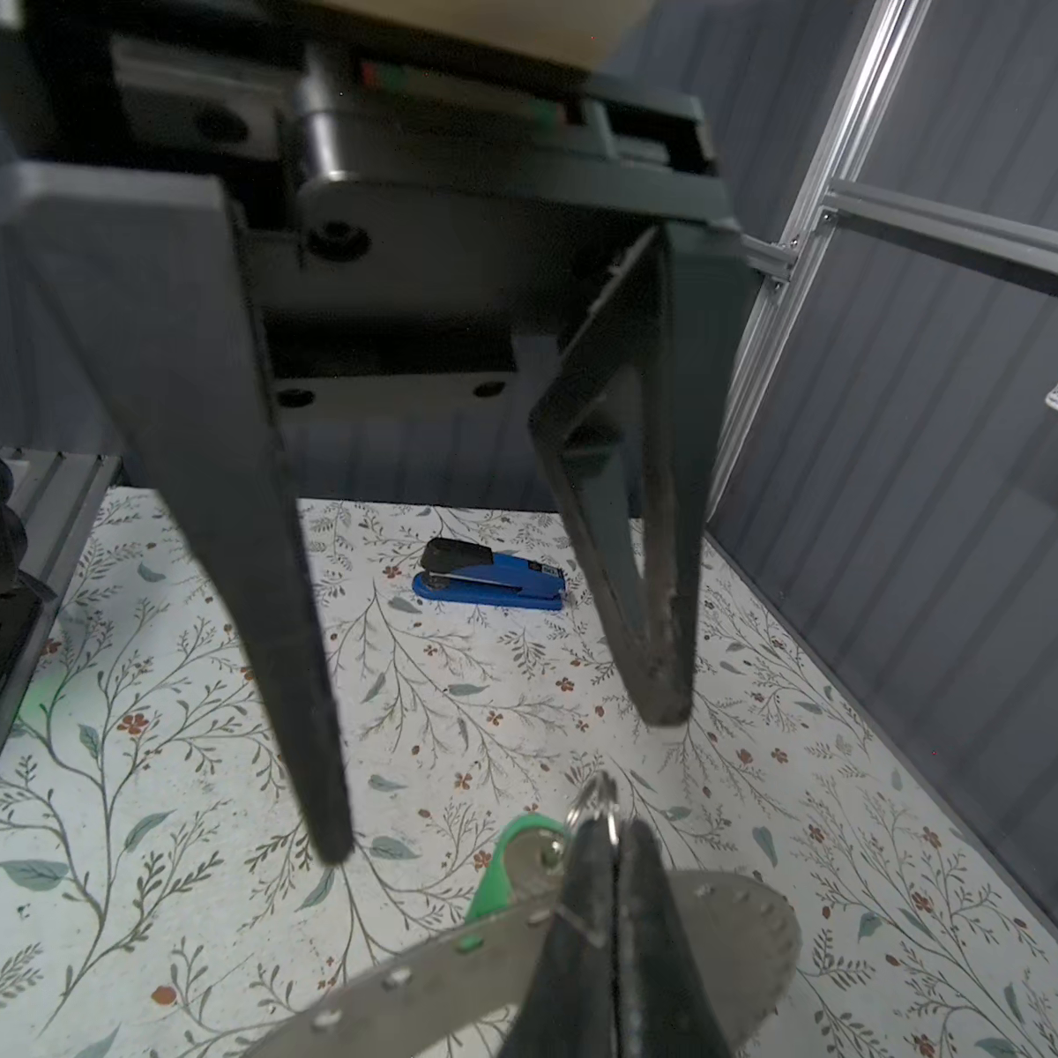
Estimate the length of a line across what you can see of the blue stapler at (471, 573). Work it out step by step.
Physical span ≈ 14.4 cm
Edges: (420, 565), (563, 589)
Apparent span = √((563 - 420)² + (589 - 565)²) = 145 px
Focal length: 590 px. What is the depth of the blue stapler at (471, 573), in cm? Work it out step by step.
Distance from the camera = focal length × physical span / apparent span = 590 × 14.4 / 145 = 58.6 cm
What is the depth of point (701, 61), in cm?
64.5
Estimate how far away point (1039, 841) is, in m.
0.54
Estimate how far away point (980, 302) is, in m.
0.61
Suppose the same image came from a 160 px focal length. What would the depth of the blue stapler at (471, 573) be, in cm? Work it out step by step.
Distance from the camera = focal length × physical span / apparent span = 160 × 14.4 / 145 = 15.9 cm
